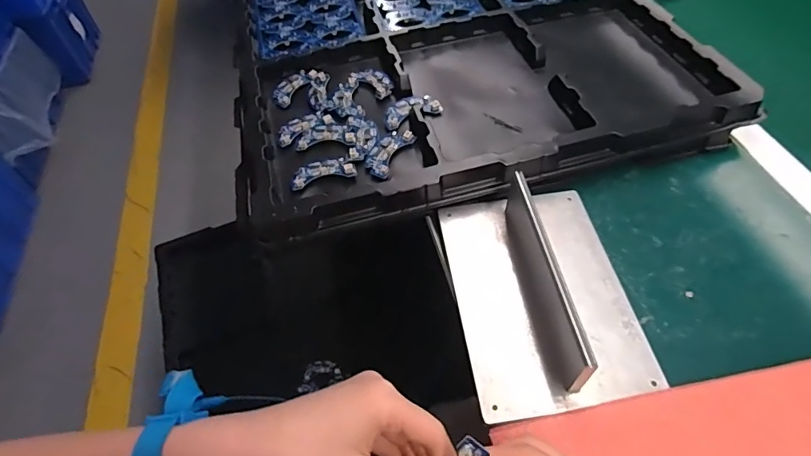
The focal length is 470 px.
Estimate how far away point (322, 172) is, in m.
0.47
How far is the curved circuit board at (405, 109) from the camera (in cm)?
52.1
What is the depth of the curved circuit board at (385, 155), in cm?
48.3
